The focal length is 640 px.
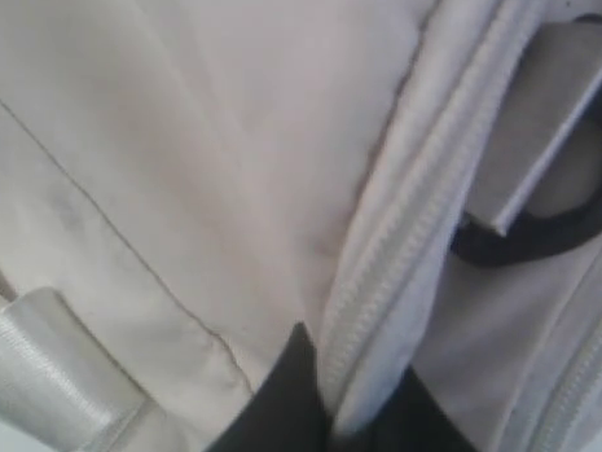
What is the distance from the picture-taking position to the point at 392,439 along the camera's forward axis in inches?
3.18

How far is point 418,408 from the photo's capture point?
8.8cm

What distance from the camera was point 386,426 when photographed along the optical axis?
8.4cm

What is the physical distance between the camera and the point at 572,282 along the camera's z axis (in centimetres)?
22.1
